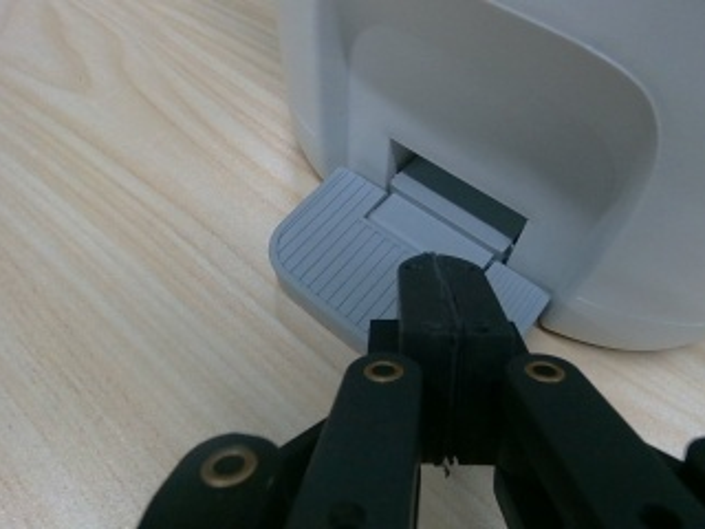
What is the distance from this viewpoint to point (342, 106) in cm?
12.5

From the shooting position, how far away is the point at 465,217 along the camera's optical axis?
0.421 ft

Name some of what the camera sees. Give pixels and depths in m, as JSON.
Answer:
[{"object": "grey foot pedal", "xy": [340, 250], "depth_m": 0.125}]

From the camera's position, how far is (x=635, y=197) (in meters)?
0.080

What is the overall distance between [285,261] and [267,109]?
8.1 cm

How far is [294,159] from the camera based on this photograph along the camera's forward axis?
0.537ft

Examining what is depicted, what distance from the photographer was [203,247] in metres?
0.140

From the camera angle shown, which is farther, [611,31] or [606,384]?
[606,384]

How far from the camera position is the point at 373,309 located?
0.381 ft

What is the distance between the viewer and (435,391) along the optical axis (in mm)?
72

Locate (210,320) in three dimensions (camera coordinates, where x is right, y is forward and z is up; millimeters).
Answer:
(-36, 127, -14)

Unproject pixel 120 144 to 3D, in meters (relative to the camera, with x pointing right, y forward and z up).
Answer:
(-0.076, 0.165, 0.040)

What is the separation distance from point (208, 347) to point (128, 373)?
0.060ft

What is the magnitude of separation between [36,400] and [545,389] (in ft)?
0.364

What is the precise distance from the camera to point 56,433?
0.359ft

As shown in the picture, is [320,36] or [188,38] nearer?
[320,36]

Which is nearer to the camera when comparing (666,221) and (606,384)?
(666,221)

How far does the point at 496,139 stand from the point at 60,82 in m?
0.167
